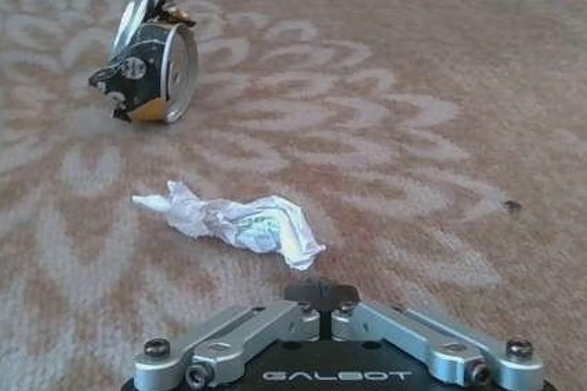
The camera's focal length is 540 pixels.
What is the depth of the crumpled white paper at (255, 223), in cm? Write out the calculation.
True size ≈ 7.6 cm
Edges: (162, 195), (319, 243)
Size in the image = √((319 − 162)² + (243 − 195)²) = 164 px
Distance = focal length × true size ÷ size in the image = 540 × 7.6 ÷ 164 = 25.0 cm
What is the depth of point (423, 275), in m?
0.231
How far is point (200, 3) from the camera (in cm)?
46.8
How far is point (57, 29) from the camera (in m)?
0.392
